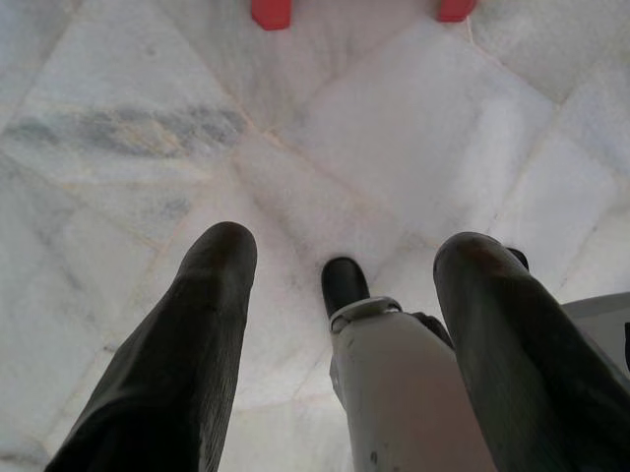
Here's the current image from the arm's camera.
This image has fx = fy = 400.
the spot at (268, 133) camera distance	0.62 m
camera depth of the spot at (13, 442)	0.65 m
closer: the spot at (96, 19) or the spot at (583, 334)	The spot at (583, 334)
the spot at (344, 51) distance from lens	0.61 m
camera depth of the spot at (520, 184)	0.62 m
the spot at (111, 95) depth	0.62 m
